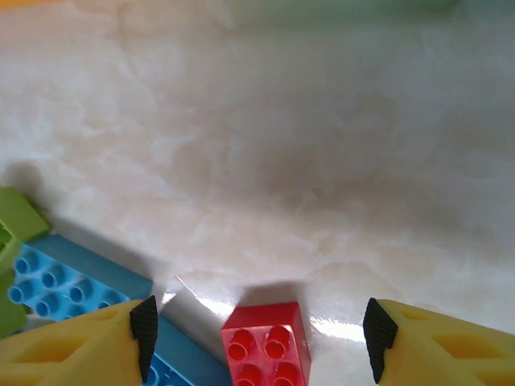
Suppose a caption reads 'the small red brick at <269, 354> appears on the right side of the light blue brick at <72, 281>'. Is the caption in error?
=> no
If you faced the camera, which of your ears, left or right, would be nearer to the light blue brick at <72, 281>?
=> right
